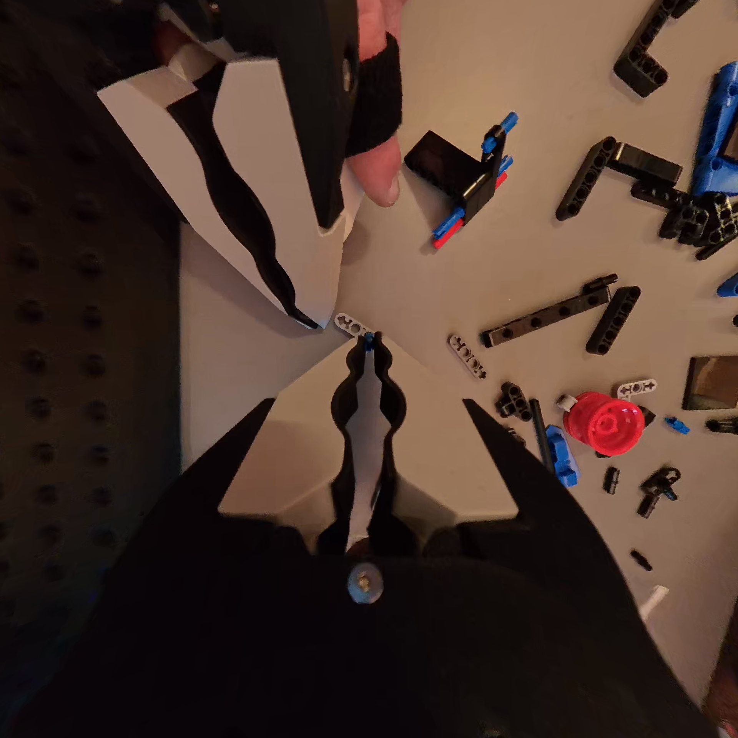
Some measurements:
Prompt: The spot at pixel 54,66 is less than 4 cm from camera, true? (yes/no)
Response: No

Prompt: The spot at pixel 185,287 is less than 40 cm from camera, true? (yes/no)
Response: Yes

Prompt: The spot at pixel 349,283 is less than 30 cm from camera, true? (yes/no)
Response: Yes

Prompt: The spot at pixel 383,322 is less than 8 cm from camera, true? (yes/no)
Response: No

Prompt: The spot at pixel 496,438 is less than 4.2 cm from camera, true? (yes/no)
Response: No

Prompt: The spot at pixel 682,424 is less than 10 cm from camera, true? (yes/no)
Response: No

